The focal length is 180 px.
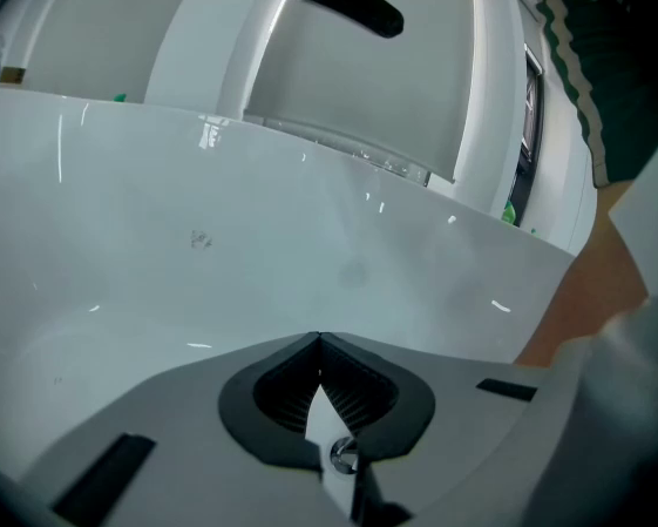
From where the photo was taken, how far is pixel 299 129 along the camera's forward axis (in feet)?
1.322

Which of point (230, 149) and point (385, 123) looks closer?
point (230, 149)

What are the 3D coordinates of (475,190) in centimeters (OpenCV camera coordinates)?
(51.7, -24.3, 49.3)

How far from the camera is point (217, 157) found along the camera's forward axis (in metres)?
0.207

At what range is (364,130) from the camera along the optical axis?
0.430 m

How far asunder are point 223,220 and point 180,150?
0.134 m

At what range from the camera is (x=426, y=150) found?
483mm

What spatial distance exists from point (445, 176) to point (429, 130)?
17.0 centimetres

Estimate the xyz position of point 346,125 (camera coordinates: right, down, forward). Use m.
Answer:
(0.055, -0.391, 0.416)

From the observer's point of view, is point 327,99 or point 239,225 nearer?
point 239,225

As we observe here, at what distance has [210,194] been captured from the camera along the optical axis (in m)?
0.224

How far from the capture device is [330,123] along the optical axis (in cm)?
40.8

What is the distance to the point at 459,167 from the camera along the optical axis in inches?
20.85

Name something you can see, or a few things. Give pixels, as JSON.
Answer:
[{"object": "tub wall", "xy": [291, 255]}]

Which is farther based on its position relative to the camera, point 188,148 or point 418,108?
point 418,108

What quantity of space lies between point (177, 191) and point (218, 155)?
0.089m

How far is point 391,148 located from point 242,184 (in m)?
0.460

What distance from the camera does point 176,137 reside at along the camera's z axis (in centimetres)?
17.5
